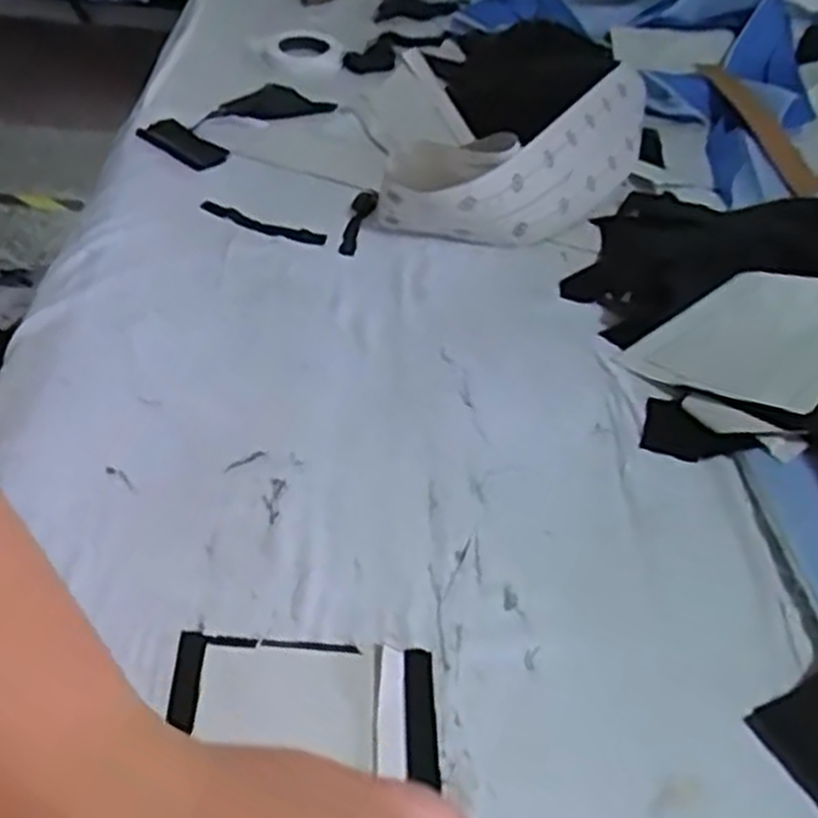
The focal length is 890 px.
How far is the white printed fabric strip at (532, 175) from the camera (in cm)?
54.0
